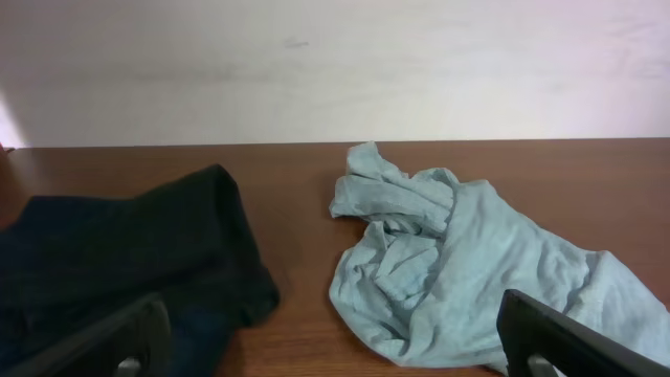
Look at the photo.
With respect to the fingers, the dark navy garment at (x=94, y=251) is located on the left.
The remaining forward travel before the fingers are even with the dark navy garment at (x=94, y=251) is 14.7 centimetres.
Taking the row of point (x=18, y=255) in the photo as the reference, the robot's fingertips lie below it.
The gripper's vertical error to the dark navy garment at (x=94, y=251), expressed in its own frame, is 9.0 centimetres down.
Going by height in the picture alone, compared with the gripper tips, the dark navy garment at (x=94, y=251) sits higher.
